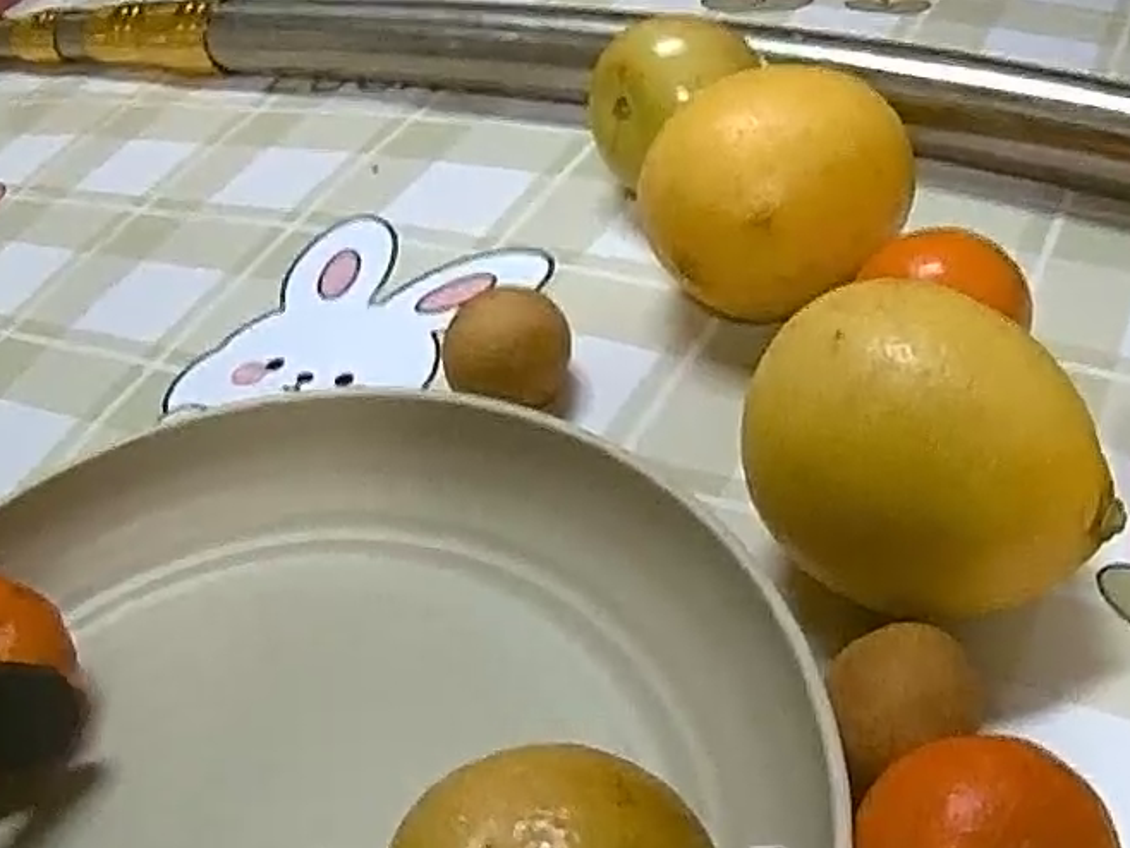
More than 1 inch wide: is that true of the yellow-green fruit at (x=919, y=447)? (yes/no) Yes.
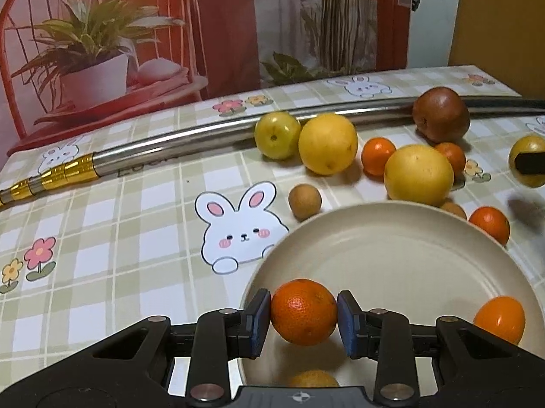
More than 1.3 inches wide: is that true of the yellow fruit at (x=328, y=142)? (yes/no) Yes.
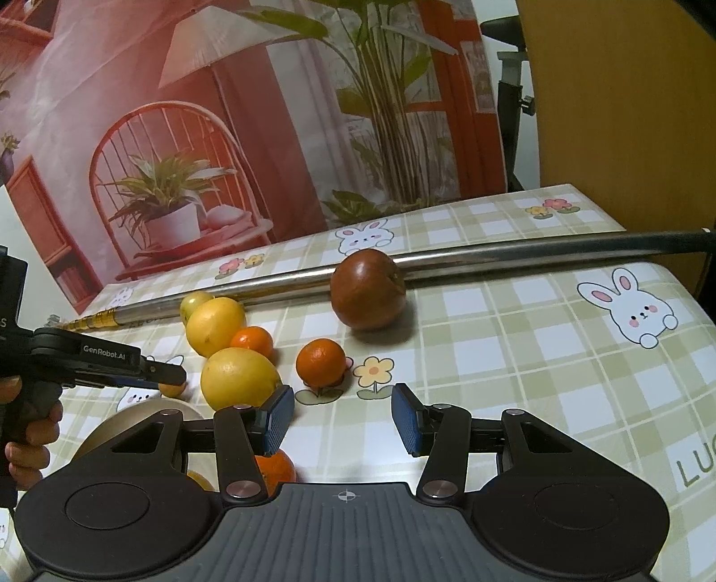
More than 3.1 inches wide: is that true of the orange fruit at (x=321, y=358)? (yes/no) No.
